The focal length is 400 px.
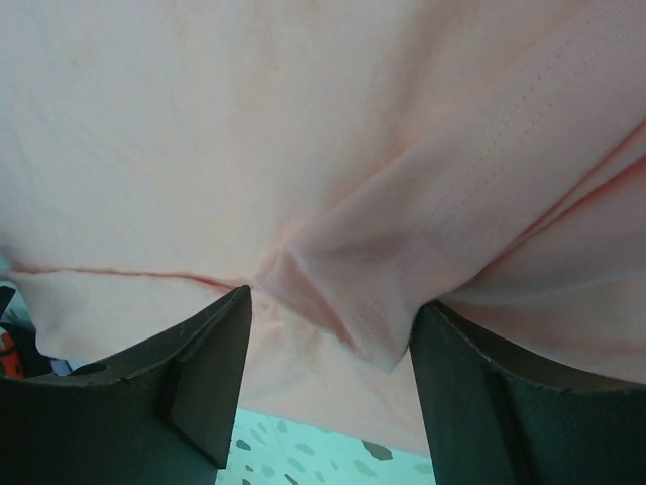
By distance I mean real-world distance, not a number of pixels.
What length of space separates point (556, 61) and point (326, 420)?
209mm

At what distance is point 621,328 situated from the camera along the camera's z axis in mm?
124

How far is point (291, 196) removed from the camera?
172mm

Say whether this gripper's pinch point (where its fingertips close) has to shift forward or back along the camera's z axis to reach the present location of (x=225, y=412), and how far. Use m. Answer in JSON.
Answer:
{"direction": "back", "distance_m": 0.036}

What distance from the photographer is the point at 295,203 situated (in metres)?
0.172

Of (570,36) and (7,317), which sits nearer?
(570,36)

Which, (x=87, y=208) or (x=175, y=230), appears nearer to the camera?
(x=175, y=230)

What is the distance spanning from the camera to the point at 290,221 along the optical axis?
179mm

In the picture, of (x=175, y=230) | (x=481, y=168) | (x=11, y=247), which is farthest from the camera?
(x=11, y=247)

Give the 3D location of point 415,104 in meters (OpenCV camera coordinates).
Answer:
(0.027, -0.046, 0.127)

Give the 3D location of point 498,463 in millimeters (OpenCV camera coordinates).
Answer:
(30, 38, 70)

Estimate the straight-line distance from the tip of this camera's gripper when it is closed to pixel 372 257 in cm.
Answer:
2.3

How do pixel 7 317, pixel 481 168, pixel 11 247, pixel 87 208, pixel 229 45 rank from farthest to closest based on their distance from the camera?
1. pixel 7 317
2. pixel 11 247
3. pixel 87 208
4. pixel 229 45
5. pixel 481 168

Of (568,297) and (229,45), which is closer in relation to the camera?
(568,297)

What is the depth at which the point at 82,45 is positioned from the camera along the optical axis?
0.202 m

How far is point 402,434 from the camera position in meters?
0.203

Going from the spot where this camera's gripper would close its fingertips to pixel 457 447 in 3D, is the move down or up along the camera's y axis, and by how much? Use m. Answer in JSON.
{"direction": "down", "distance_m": 0.027}

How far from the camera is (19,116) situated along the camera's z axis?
27.1 centimetres

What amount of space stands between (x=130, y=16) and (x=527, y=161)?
177 mm

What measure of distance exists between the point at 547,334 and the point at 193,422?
0.118 meters

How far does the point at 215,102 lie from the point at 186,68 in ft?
0.066

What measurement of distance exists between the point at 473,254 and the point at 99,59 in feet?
0.671

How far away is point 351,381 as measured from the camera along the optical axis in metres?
0.205

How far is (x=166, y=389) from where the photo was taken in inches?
2.87

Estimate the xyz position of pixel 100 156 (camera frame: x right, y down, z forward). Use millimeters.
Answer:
(-139, -56, 238)

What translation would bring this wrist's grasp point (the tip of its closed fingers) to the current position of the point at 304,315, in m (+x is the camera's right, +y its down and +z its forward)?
(-0.010, 0.012, 0.027)

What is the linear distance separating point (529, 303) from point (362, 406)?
0.367ft
